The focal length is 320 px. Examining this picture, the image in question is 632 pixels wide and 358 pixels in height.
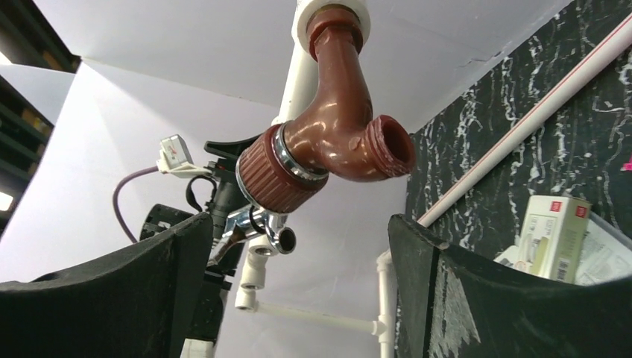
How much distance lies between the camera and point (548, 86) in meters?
0.49

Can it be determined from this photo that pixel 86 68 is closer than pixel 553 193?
No

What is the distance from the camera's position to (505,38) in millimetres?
588

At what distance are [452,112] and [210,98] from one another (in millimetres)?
645

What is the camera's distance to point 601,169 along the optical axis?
385mm

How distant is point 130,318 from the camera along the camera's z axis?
8.3 centimetres

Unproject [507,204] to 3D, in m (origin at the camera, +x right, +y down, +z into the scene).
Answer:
(0.309, 0.036, 0.520)

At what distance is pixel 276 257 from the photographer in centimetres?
85.9

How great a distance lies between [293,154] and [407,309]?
74mm

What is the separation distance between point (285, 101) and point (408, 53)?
501 mm

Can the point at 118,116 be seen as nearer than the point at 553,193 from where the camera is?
No

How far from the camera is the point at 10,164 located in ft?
7.37

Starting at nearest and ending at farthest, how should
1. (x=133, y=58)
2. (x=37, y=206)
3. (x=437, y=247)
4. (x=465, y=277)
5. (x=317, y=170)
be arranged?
(x=465, y=277) < (x=437, y=247) < (x=317, y=170) < (x=37, y=206) < (x=133, y=58)

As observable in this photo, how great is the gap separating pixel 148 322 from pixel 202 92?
92.1cm

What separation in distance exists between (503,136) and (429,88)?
25.1 cm

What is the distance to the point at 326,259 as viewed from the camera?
89.0 centimetres

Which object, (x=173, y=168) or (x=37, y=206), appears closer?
(x=173, y=168)

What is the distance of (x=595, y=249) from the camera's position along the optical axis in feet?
1.20

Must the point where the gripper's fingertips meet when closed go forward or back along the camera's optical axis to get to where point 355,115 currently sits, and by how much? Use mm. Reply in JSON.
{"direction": "back", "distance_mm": 34}

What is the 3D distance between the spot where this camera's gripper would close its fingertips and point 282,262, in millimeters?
743

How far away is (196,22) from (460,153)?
0.63 m

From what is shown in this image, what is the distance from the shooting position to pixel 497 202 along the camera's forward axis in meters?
0.54

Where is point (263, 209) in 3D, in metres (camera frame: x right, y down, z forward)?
(-0.024, 0.012, 0.147)

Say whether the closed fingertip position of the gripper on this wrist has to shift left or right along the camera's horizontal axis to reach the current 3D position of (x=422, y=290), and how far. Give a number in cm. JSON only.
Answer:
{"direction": "right", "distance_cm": 4.2}

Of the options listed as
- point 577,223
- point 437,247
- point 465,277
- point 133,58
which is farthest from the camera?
point 133,58

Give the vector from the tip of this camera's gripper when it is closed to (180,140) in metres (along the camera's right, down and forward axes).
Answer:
(-0.164, -0.070, 0.258)

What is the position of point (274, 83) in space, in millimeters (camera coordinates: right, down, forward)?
(-109, -256, 842)
